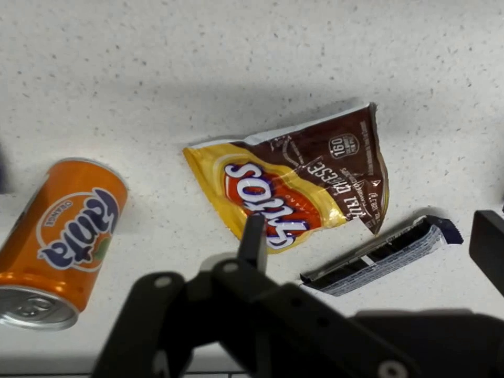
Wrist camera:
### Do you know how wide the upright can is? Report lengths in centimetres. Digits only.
5.7

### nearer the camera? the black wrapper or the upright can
upright can

